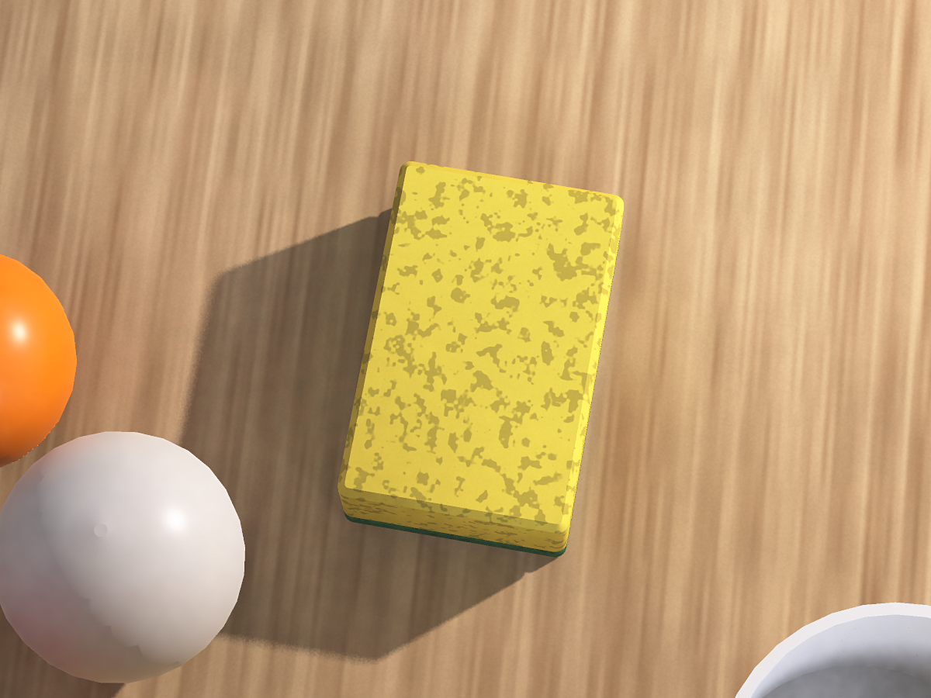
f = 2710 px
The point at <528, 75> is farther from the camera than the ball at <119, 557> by 105 mm.
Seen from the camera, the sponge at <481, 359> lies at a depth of 731 mm.
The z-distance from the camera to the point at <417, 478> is 722 mm.
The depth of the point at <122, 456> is 700 mm.
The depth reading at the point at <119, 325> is 771 mm.
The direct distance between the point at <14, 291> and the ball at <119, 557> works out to 84 mm.
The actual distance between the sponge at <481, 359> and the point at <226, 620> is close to 97 mm.
